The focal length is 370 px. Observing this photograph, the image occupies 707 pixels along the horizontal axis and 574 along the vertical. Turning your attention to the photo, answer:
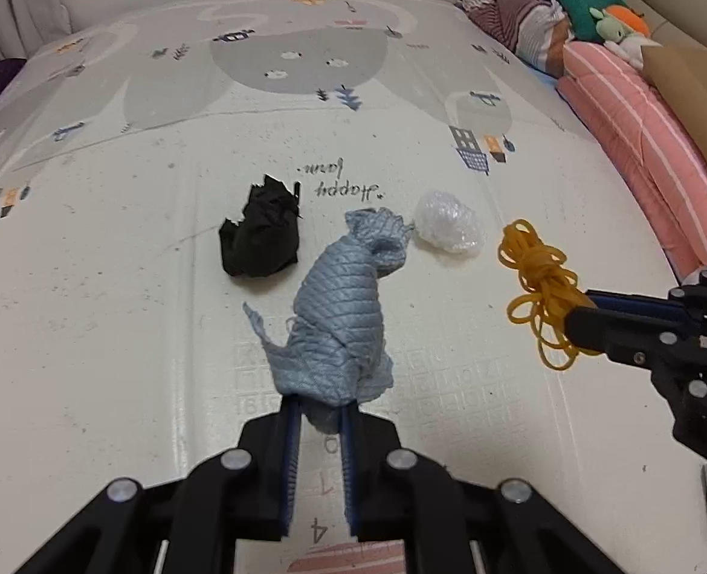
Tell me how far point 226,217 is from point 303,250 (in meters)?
0.10

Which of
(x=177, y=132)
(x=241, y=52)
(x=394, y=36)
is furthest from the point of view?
(x=394, y=36)

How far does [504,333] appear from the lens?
0.39 meters

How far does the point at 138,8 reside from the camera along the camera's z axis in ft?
2.78

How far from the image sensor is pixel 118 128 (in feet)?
1.60

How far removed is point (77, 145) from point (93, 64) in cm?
40.1

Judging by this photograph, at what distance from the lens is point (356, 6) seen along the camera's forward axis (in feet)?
2.81

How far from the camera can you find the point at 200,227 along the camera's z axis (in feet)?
1.33

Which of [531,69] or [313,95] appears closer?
[313,95]

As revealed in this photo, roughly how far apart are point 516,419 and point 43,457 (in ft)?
1.65

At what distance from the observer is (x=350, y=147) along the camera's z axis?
0.50 meters

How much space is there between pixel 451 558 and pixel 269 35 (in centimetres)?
92.6

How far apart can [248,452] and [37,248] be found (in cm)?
50.5

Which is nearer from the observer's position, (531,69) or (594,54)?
(594,54)

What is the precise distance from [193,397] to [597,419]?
448mm

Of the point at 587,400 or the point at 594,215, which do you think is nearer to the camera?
the point at 587,400

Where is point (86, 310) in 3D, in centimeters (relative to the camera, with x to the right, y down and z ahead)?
(-30.2, 2.5, 34.0)

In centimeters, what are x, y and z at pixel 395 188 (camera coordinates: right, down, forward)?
(5.6, -12.7, 46.8)

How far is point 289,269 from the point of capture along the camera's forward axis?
39.5 cm

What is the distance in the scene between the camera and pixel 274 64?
614mm

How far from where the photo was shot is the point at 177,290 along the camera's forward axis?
36.5 cm

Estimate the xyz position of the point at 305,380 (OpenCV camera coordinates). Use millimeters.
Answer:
(-13, 25, 97)

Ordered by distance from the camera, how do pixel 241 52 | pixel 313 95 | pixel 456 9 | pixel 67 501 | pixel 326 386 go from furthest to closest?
pixel 456 9
pixel 241 52
pixel 313 95
pixel 67 501
pixel 326 386
